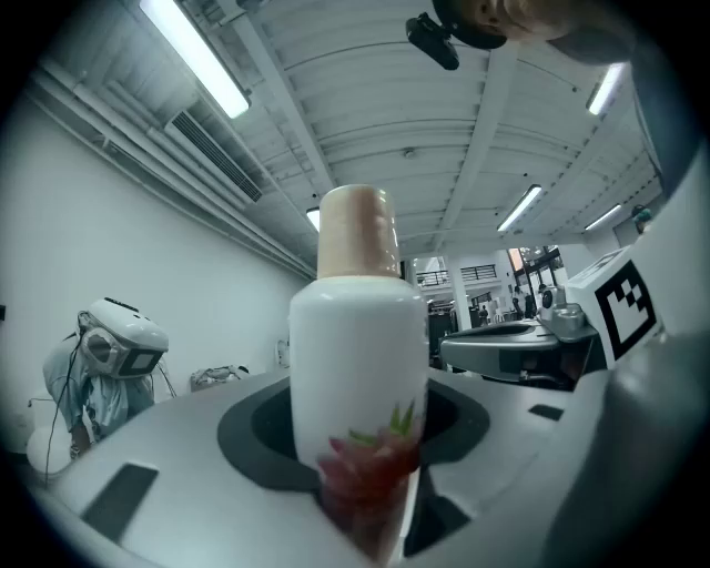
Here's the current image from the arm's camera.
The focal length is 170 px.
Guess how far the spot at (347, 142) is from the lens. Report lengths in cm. 146 cm.
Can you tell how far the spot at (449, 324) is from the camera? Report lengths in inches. 141 in.
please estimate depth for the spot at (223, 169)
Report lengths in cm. 128 cm.
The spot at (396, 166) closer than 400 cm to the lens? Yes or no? Yes.
